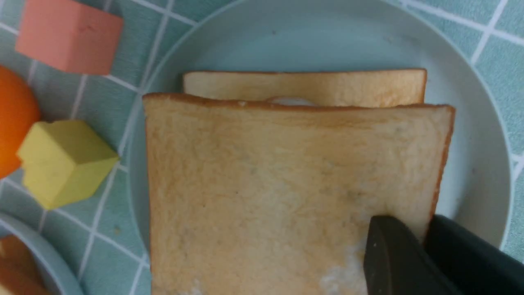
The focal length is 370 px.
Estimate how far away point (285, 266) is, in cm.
11.7
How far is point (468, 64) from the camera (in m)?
0.164
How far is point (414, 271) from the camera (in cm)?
8.6
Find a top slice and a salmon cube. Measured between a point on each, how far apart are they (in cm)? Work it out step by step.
Top slice: pixel (265, 196), depth: about 11.4 cm
Salmon cube: pixel (67, 36), depth: about 20.7 cm
Gap across the image: about 13.5 cm
Depth gap = 20.7 - 11.4 = 9.3 cm
Straight-line distance = sqrt(gap across the image^2 + depth gap^2) = sqrt(13.5^2 + 9.3^2) = 16.4 cm
